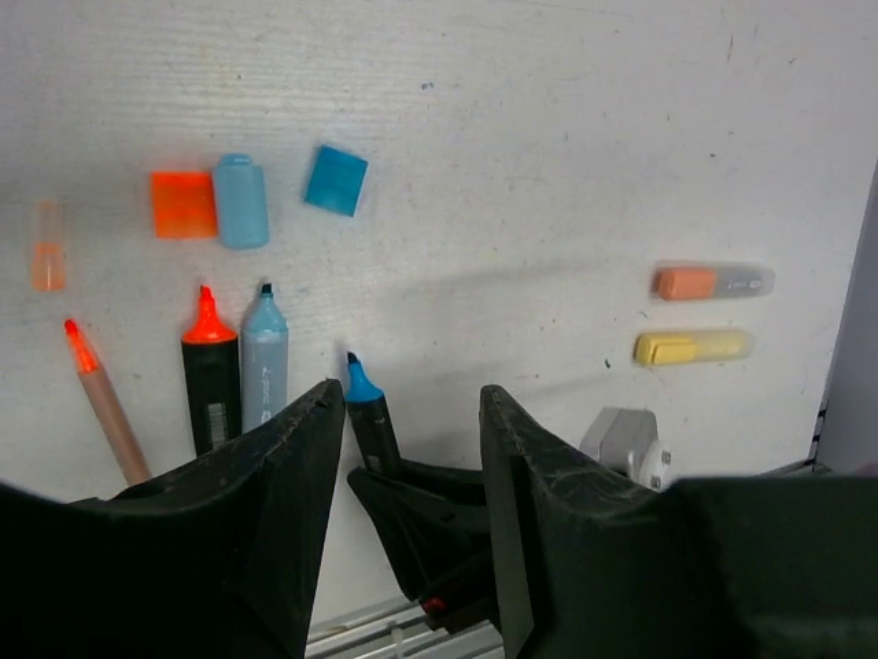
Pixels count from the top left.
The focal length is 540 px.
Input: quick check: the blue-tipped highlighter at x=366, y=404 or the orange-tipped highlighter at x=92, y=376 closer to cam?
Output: the orange-tipped highlighter
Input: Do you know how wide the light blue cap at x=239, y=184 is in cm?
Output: 2.3 centimeters
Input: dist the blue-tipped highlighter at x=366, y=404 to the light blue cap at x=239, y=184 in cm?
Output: 13.4 centimeters
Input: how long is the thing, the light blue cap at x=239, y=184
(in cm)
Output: 4.4 centimeters
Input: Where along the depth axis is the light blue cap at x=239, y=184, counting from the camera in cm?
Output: 25.4 centimeters
